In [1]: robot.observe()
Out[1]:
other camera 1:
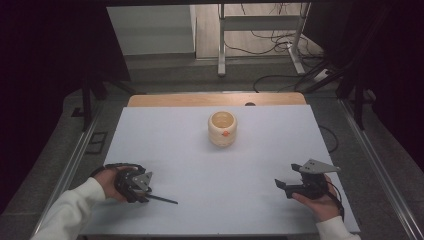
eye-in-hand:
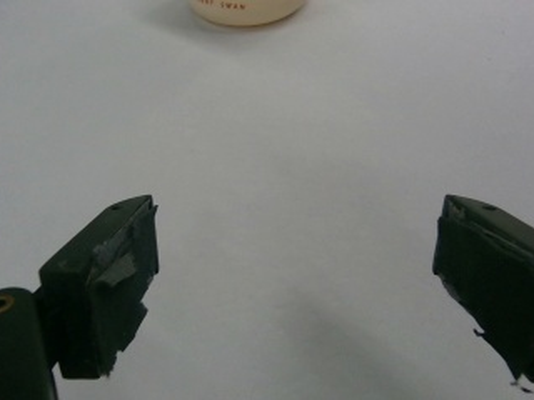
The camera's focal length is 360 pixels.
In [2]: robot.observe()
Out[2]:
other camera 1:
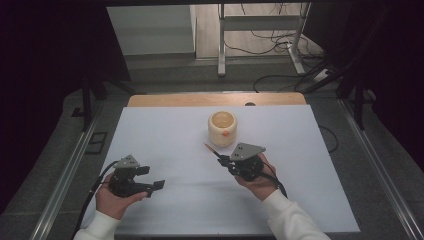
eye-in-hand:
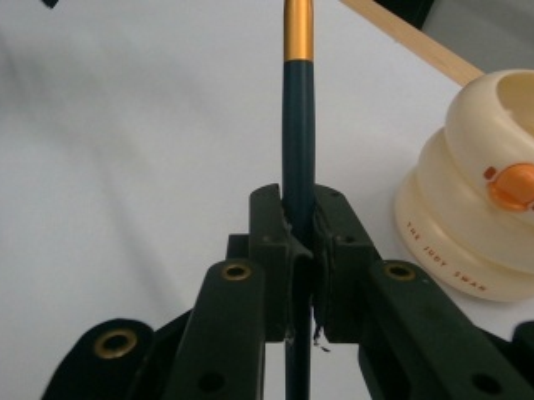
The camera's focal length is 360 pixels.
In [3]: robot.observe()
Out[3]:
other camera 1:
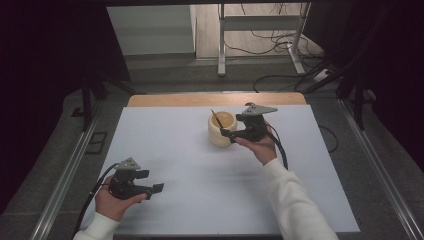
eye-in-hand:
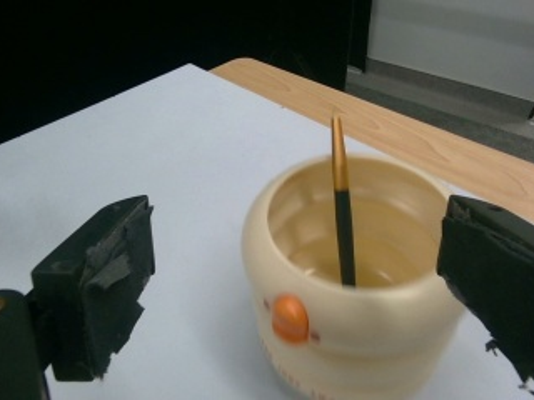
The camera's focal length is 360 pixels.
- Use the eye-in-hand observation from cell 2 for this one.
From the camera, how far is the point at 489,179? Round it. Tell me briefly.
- Around 16 centimeters.
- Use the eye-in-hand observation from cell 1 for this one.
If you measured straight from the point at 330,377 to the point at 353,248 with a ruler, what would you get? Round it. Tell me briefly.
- About 5 centimeters.
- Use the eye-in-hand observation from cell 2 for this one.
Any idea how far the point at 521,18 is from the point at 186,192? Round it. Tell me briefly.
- Roughly 168 centimeters in a straight line.
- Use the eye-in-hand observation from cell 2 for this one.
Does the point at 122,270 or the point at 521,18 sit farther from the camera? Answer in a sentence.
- I'd go with the point at 521,18.
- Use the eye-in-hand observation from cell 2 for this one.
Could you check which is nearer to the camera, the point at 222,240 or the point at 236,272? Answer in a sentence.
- The point at 236,272 is closest.
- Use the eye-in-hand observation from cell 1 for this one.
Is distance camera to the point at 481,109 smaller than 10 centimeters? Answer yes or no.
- No
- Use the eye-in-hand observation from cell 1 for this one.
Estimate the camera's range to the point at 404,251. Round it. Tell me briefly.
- Roughly 16 centimeters.
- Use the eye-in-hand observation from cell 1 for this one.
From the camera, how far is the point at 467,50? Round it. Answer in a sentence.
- It's roughly 25 centimeters from the lens.
